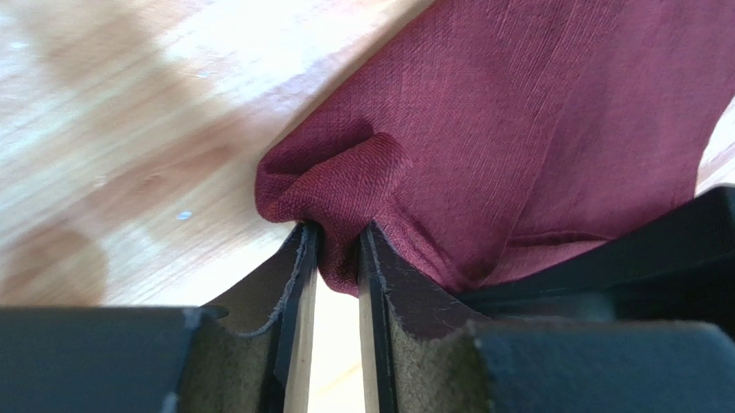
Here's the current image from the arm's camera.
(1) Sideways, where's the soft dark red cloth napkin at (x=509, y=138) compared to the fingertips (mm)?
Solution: Right 68 millimetres
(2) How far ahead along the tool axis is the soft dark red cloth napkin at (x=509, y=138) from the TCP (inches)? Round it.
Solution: 2 inches
